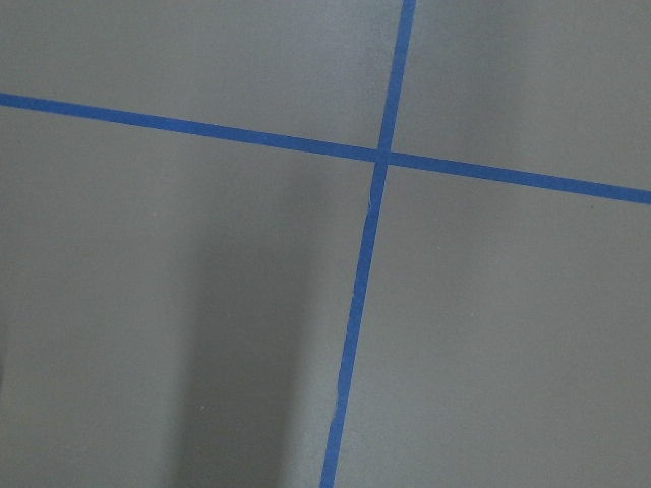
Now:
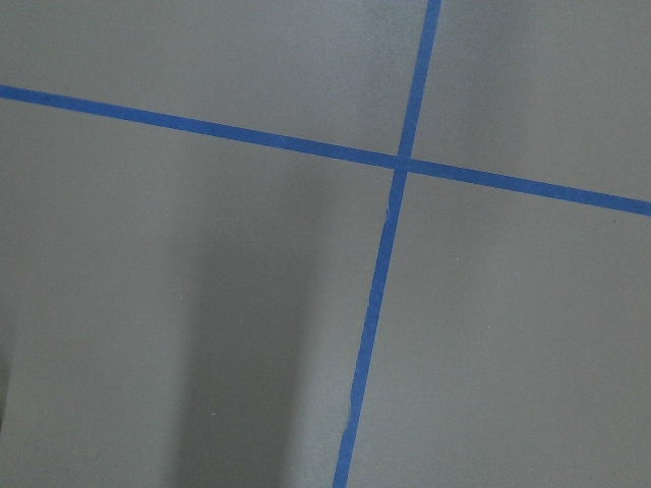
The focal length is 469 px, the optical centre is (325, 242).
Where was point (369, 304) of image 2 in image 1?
[354, 295]
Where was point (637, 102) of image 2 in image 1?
[610, 90]
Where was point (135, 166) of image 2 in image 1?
[123, 166]
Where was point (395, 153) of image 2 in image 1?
[375, 146]
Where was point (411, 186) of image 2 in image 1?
[392, 178]
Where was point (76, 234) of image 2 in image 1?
[67, 233]
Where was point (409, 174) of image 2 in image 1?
[389, 166]
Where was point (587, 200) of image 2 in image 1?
[564, 188]
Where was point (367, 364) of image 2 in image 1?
[354, 354]
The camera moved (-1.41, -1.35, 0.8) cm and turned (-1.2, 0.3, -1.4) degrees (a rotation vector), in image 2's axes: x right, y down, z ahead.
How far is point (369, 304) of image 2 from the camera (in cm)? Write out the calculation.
Same point in image 1: (354, 295)
Lens distortion: small
Corrected for the turn = (354, 295) rotated by (1.2, -0.3, 1.4) degrees = (350, 286)
Disparity in x = 350 − 369 = -19 px
Pixels from centre = 350 − 325 = 25 px
Depth = (focal length × move right − pixels from centre × move ahead) / disparity = (469 × (-1.41) − 25 × 0.8) / (-19) = (-661.29 − 20) / (-19) = -681.29 / (-19) = 35.9 cm
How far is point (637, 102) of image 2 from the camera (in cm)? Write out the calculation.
Same point in image 1: (610, 90)
Lens distortion: small
Corrected for the turn = (610, 90) rotated by (1.2, -0.3, 1.4) degrees = (612, 87)
Disparity in x = 612 − 637 = -25 px
Pixels from centre = 612 − 325 = 287 px
Depth = (focal length × move right − pixels from centre × move ahead) / disparity = (469 × (-1.41) − 287 × 0.8) / (-25) = (-661.29 − 229.6) / (-25) = -890.89 / (-25) = 35.6 cm
